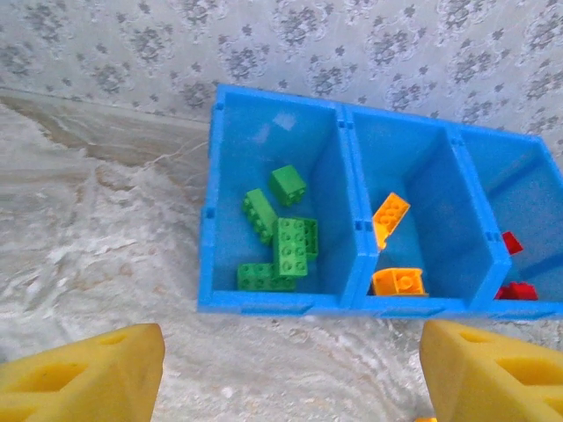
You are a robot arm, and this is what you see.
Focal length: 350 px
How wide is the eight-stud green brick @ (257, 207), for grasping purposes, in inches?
1.2 inches

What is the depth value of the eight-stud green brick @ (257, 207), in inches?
16.2 inches

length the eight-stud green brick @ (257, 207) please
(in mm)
59 millimetres

